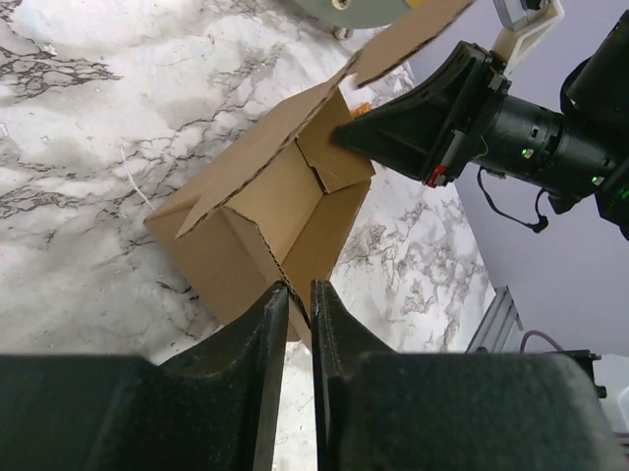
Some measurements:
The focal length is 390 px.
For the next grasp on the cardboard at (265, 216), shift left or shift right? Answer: Left
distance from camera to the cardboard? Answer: 28.0 centimeters
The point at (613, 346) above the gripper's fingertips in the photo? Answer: No
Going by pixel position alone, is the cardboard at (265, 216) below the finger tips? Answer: No
